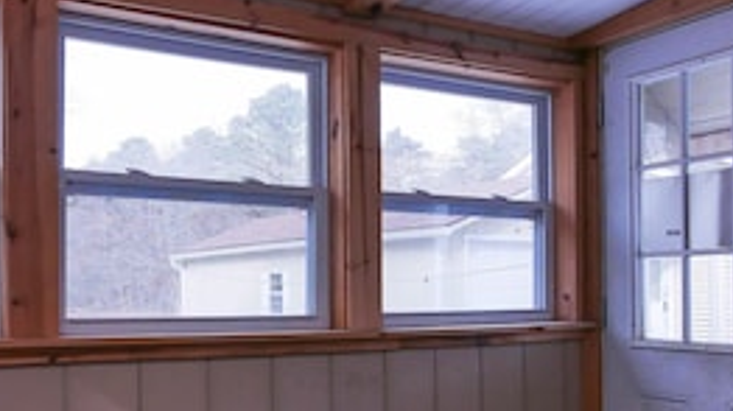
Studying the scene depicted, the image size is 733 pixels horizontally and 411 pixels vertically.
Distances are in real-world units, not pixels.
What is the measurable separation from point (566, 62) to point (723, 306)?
44.2 inches

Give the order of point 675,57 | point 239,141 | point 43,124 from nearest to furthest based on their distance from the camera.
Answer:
point 43,124
point 239,141
point 675,57

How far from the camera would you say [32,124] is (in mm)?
1986

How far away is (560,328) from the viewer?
3040mm

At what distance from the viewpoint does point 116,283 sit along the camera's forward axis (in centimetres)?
216

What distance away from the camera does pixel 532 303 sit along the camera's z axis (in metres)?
3.20

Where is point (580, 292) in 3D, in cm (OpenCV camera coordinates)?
(83, 37, 317)

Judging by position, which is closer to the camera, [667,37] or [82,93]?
[82,93]

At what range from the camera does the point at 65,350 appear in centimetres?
195

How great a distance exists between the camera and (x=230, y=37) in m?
2.47

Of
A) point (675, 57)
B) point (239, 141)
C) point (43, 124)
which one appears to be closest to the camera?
point (43, 124)

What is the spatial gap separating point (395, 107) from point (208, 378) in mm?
1271

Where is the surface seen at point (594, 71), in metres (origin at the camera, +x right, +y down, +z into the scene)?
(0.88, -0.52, 3.28)

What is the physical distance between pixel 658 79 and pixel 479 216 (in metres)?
0.81

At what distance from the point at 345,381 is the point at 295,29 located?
3.89 ft

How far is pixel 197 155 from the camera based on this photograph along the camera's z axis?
2.36m

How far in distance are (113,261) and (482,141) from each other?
1.60m

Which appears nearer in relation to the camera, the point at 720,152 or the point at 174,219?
the point at 174,219

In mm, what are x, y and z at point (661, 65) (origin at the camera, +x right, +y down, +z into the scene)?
(1045, -489, 3046)

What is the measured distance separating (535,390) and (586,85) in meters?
1.25

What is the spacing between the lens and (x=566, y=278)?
318 centimetres

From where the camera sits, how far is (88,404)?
6.47 ft

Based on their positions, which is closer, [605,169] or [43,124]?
[43,124]
